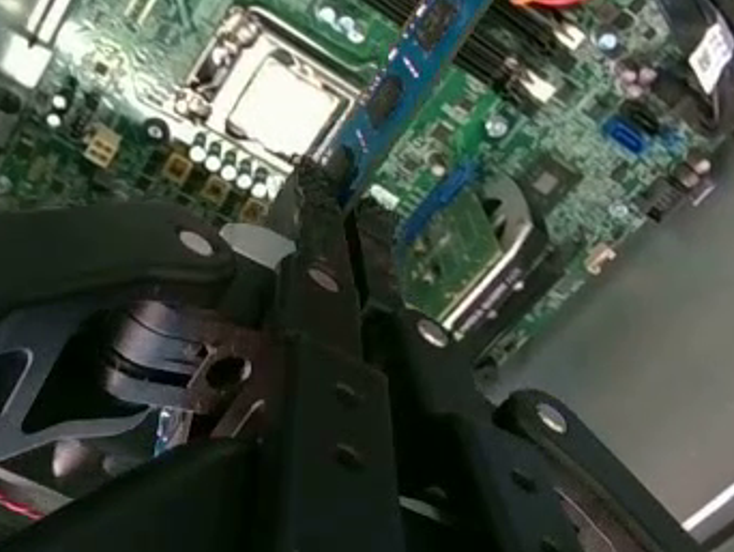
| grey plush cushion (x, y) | Grey plush cushion not visible |
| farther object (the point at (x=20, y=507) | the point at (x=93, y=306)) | point at (x=20, y=507) |
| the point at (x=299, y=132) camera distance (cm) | 33.6 |
